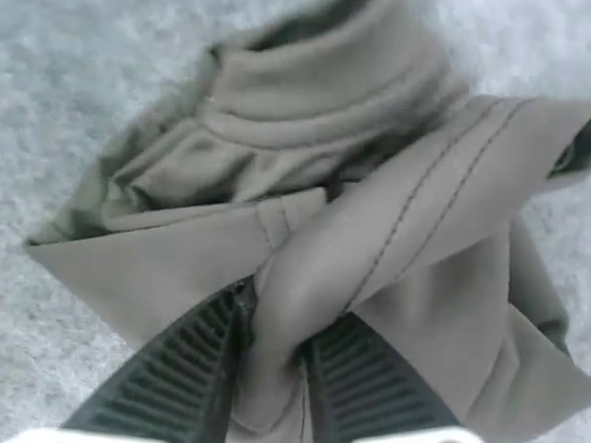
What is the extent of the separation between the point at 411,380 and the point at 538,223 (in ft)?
0.32

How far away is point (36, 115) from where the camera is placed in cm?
14.7

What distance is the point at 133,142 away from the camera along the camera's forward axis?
14.2 cm

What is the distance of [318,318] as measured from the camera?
0.11 metres

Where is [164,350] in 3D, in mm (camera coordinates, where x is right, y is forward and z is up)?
(-26, 99, -26)

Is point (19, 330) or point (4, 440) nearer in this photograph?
point (19, 330)

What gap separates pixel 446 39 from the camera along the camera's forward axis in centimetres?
14.0

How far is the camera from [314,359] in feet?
0.34

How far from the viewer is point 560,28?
0.455ft

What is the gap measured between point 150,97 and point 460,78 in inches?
3.58

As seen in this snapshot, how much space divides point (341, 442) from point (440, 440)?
0.02 m

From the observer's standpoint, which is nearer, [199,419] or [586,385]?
[199,419]

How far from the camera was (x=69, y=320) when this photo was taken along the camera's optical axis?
17.5cm

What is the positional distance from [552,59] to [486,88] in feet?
0.07

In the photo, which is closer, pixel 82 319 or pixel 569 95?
pixel 569 95

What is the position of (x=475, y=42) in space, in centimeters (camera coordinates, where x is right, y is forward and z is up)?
(5.3, 14.0, 5.3)

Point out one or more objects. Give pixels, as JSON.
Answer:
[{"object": "shirt", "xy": [383, 170]}]

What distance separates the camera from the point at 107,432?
0.08m
